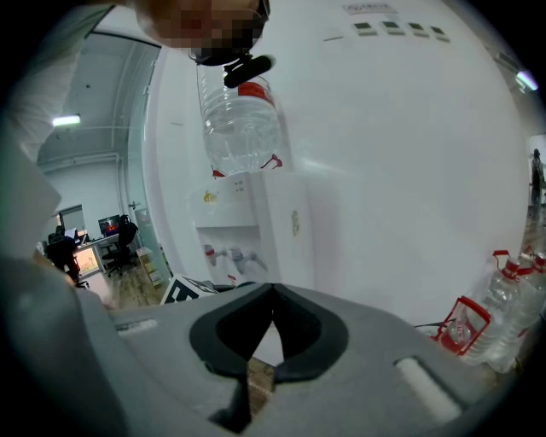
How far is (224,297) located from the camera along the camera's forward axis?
0.247 feet

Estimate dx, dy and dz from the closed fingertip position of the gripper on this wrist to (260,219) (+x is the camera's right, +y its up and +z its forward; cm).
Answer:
(-1.6, 5.1, 12.4)

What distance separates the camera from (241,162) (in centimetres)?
33.7

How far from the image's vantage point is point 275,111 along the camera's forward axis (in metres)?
0.327

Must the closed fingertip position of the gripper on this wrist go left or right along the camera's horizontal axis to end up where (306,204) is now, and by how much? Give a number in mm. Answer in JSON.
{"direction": "right", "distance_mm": 128}

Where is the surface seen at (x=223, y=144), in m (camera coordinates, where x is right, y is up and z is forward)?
(-0.140, 0.207, 0.316)

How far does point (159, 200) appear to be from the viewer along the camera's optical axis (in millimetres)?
654

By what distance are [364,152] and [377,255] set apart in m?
0.370

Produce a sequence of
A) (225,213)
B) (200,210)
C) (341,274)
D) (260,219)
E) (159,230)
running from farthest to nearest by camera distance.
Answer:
(159,230)
(341,274)
(200,210)
(225,213)
(260,219)

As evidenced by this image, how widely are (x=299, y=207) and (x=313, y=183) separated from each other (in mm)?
145

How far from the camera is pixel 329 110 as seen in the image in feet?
1.173

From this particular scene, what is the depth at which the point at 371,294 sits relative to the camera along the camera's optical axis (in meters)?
0.420

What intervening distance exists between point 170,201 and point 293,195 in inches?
32.34

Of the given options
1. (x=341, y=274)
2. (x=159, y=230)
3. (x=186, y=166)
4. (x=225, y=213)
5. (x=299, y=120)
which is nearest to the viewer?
(x=225, y=213)

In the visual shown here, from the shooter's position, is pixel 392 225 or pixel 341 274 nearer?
pixel 392 225

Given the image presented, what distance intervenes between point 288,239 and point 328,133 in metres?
0.393

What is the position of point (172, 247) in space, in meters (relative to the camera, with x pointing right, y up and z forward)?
(-0.673, -0.194, 0.722)

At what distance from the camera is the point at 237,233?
1.050 ft

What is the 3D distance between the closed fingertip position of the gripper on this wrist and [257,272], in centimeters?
23.9

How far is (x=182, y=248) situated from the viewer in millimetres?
775

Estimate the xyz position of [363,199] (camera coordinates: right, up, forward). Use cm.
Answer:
(30.6, 6.7, 38.6)

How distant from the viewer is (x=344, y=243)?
44.7cm

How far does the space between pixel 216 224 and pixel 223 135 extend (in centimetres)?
24.3

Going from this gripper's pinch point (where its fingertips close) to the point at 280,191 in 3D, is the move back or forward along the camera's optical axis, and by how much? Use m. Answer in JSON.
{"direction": "forward", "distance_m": 0.168}

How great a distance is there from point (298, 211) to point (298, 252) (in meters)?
0.117

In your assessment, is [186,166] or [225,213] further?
[186,166]

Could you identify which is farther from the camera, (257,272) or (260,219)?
(257,272)
